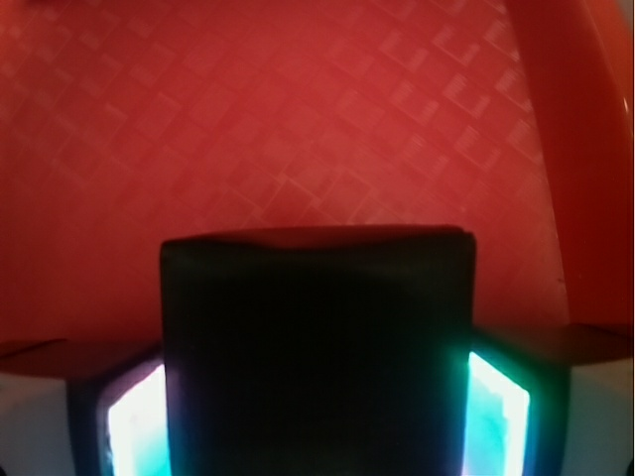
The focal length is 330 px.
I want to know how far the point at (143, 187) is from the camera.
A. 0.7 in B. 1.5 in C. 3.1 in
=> C
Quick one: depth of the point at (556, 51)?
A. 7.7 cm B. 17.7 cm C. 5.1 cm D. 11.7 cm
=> A
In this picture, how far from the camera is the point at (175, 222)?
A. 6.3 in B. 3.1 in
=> B
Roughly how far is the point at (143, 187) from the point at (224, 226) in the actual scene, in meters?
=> 0.022 m
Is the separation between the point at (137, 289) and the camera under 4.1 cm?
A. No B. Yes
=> A
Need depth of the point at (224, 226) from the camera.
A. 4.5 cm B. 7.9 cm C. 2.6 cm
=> B
